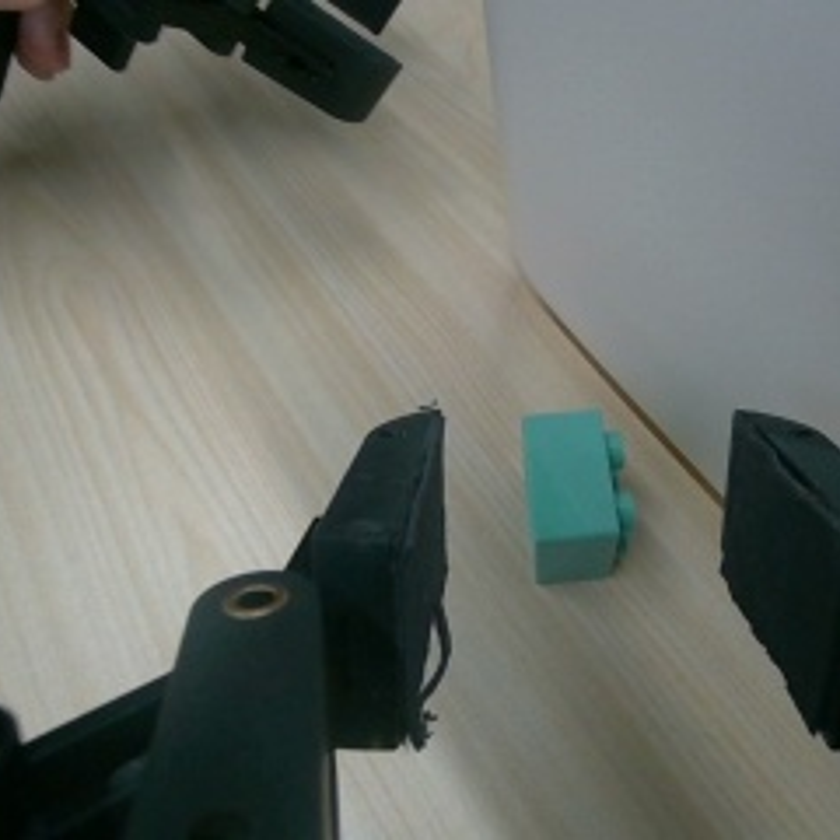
To grasp the teal brick, what opening width is needed?
The span of the teal brick from edge to edge is 2.0 centimetres.
how long is the teal brick
From one end to the other, the teal brick is roughly 4.0 centimetres.
Compute the depth of the teal brick in camera coordinates.
From the lens, the teal brick is about 16.7 centimetres away.
